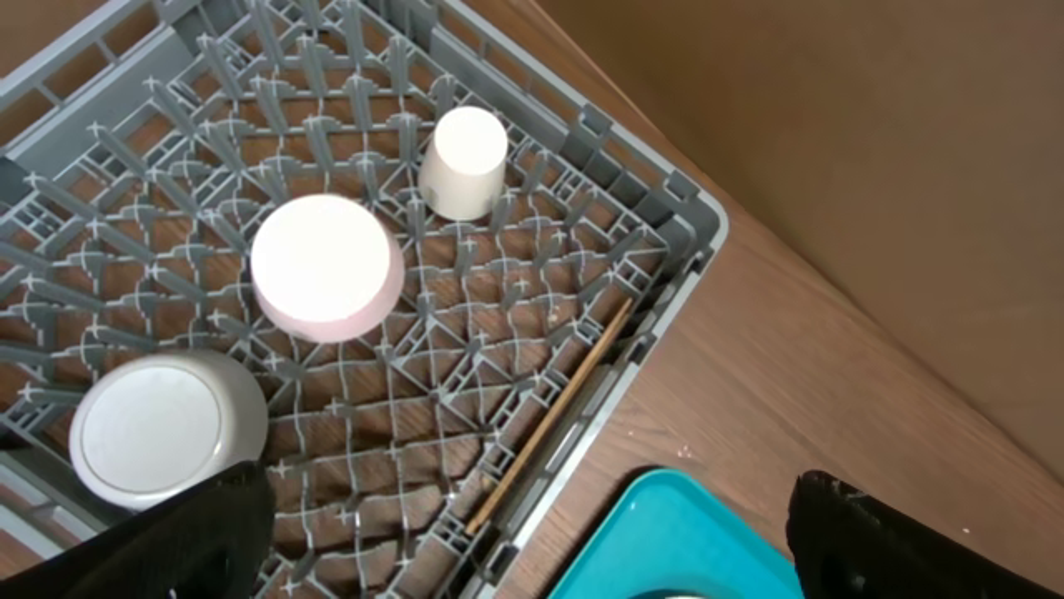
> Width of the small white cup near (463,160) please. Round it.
roughly 6 cm
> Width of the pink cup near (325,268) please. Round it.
roughly 11 cm
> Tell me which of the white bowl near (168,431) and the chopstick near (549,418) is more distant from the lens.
the chopstick
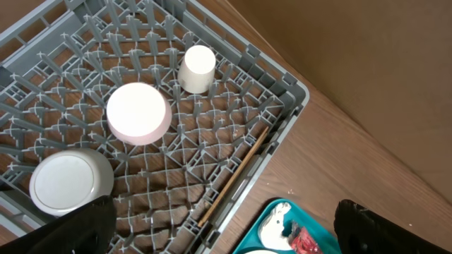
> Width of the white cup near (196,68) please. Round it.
roughly 6 cm
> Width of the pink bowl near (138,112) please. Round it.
roughly 11 cm
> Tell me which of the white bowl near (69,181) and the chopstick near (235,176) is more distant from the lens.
the chopstick
